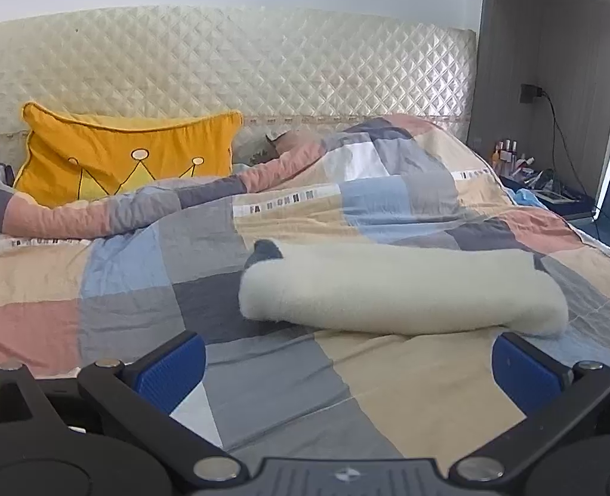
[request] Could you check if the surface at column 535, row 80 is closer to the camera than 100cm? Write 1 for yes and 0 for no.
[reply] 0
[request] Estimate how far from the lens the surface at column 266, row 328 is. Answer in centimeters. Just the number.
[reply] 64.4
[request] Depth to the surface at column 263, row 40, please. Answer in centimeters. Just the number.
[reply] 131.7
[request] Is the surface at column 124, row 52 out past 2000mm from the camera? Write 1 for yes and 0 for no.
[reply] 0
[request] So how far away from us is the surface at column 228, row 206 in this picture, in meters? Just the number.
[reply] 0.997
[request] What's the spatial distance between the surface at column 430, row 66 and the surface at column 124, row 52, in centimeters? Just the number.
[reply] 107.6
